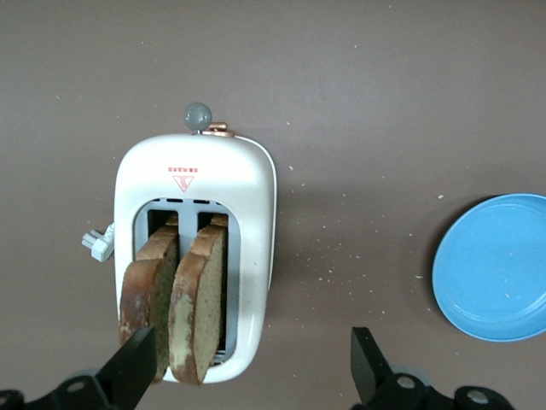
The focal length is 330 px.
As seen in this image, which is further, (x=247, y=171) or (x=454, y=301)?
(x=454, y=301)

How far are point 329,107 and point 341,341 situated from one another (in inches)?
12.45

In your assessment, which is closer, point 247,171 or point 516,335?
point 247,171

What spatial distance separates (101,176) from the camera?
422mm

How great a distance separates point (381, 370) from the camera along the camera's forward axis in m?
0.114

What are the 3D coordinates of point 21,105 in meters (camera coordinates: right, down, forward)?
(-0.315, -0.128, 0.406)

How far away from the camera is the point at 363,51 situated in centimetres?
39.1

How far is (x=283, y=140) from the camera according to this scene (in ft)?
1.350

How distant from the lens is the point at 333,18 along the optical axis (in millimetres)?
385

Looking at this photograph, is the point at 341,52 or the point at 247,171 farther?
the point at 341,52

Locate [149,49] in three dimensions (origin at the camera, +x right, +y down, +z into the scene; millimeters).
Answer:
(-151, -191, 393)

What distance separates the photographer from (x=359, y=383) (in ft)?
0.439

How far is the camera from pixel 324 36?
38.9cm

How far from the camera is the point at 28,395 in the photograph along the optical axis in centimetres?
48.4

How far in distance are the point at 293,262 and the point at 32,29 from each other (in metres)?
0.425

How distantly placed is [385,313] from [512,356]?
0.195 metres

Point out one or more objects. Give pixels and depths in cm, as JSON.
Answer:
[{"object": "white toaster", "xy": [254, 265], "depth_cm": 27.4}]

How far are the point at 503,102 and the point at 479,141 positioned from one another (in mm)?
52
